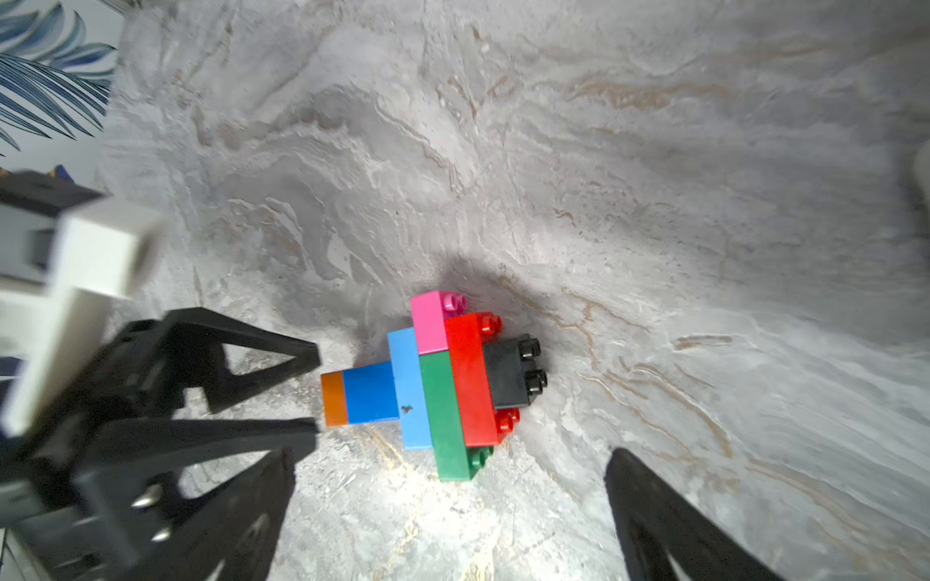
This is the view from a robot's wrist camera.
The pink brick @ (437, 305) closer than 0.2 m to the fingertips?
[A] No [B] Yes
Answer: B
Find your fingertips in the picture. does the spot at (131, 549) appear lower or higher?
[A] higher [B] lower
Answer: B
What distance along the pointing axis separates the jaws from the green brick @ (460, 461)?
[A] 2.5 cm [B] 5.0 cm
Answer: B
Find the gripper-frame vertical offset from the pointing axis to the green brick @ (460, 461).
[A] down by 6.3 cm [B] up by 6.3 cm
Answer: A
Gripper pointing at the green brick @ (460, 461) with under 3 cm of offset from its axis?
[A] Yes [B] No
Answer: B
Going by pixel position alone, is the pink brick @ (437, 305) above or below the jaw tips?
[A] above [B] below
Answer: A
